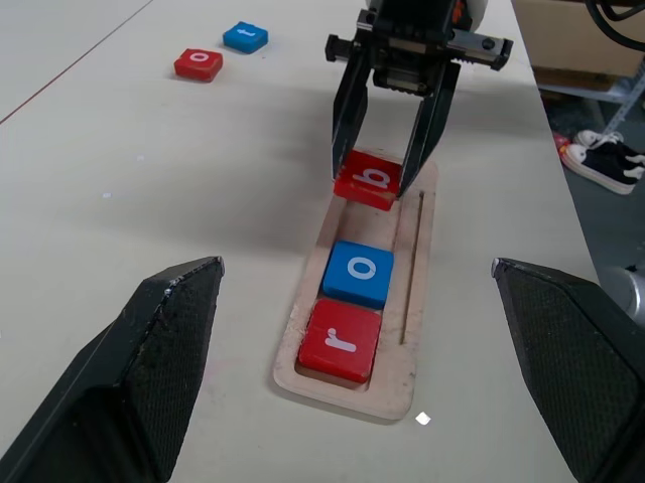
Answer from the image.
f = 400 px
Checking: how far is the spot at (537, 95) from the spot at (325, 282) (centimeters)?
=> 28.7
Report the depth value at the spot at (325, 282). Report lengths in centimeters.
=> 19.4
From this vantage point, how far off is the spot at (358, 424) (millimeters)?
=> 161
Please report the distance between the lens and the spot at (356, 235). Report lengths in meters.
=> 0.219
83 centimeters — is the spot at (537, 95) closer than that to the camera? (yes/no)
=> yes
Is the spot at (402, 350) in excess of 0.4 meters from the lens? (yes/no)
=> no
